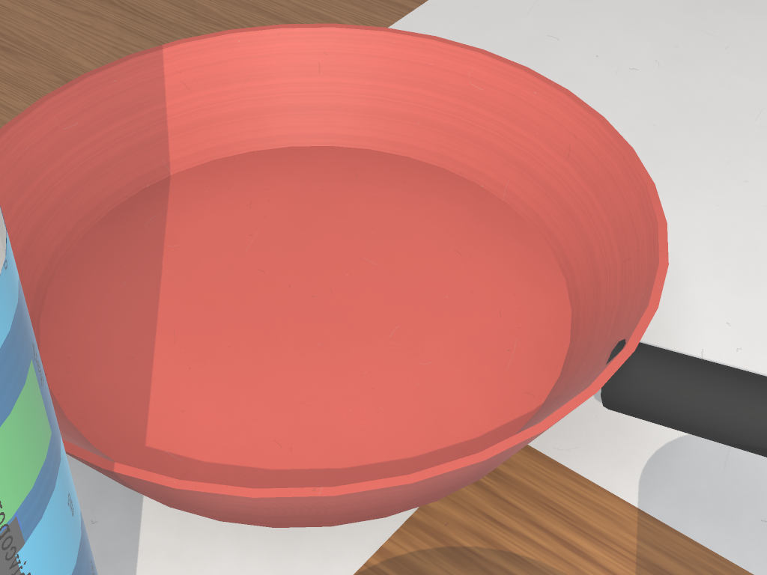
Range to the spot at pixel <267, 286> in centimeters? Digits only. 44.4
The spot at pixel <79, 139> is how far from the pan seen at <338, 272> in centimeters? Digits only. 11.2
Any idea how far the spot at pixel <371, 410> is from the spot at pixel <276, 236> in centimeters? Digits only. 9.5
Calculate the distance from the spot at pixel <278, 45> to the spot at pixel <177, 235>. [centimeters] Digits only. 9.2
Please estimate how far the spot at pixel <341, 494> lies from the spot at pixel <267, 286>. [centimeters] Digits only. 13.6
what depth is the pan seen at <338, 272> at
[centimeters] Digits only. 44.9
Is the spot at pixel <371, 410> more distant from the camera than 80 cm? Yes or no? No
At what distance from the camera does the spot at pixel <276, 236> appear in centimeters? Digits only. 46.4
